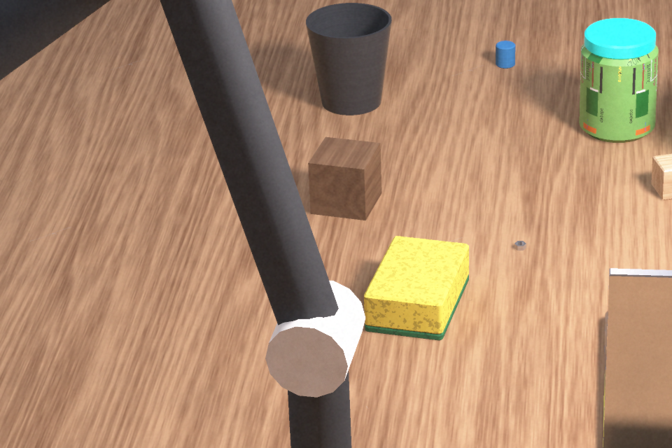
Distance of the jar at x=618, y=80 from the lens in meters?
2.18 meters
Which one is farther, camera-wise: the sponge at x=416, y=288 or the cup at x=349, y=55?
the cup
How far off is the cylinder at x=505, y=54 from whoever took this picture in meters?
2.38 meters
Is the point at x=88, y=404 or the point at x=51, y=137 the nearer one?
the point at x=88, y=404
Where along the depth axis is the point at x=212, y=162, counting from the camera in meters?
2.22 meters
Tell me: the point at x=640, y=437 or the point at x=358, y=61, which is nearer the camera?
the point at x=640, y=437
What's the camera depth reading for the point at x=93, y=290 in meters?
2.00 meters
The cup at x=349, y=55 and the jar at x=618, y=80: distance in meters?
0.28 meters
